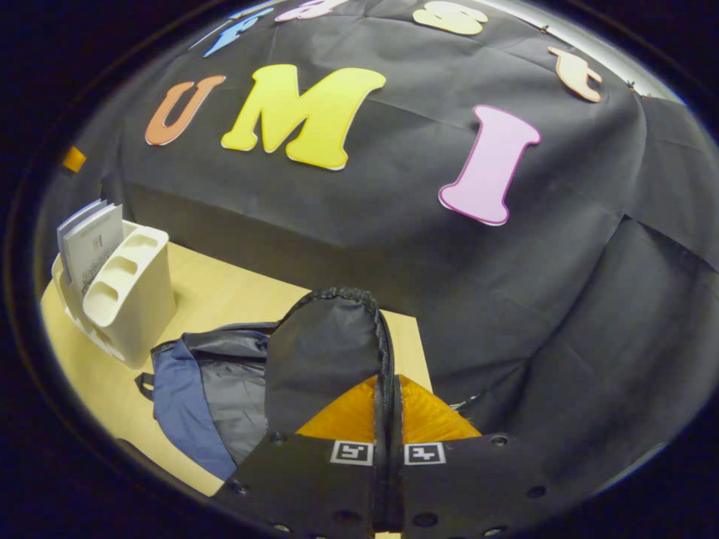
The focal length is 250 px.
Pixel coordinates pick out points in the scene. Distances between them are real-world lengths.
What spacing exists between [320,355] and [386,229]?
1.458 feet

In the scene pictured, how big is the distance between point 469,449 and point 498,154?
565 millimetres

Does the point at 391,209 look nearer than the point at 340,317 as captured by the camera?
No

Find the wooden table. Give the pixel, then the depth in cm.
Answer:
(211, 288), 56.8 cm

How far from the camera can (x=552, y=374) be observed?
0.513 metres

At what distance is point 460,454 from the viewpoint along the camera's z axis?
0.052 metres

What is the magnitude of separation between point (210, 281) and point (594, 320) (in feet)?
3.550

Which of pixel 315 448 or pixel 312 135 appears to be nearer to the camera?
pixel 315 448

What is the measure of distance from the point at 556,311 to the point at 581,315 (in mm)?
87

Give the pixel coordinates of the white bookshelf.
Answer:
[125, 299]

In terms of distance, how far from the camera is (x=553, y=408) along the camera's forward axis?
44.4cm

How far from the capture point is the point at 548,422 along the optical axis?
429 mm

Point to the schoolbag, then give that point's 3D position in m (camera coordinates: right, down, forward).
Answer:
(211, 389), at (-0.260, 0.217, 0.313)

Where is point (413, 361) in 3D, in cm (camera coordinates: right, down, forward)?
(13.0, 25.6, 56.3)

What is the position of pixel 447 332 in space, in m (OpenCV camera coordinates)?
(0.262, 0.211, 0.682)

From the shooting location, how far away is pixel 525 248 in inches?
20.37

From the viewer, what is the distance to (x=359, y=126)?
0.454 meters

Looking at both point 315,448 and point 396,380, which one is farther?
point 396,380

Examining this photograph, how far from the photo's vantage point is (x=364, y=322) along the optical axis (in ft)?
0.548

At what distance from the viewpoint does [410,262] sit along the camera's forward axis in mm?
599
